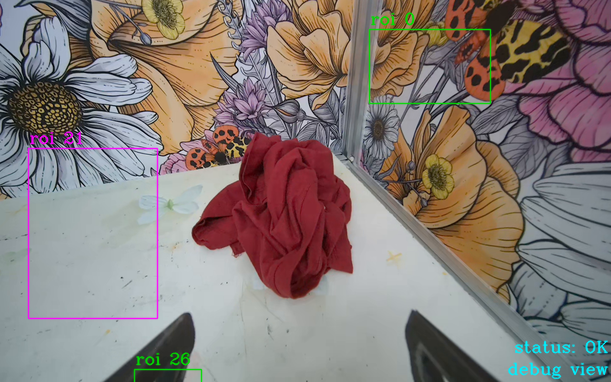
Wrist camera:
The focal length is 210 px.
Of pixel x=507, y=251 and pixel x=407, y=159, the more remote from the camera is pixel x=407, y=159.
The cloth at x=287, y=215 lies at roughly 222 millimeters from the camera.
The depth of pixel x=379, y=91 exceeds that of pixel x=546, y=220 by 210 millimeters.
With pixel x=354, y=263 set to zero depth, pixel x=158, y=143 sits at 176 millimeters.
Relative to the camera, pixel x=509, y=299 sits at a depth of 258 millimeters.
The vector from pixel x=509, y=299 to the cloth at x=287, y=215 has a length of 288 millimeters.
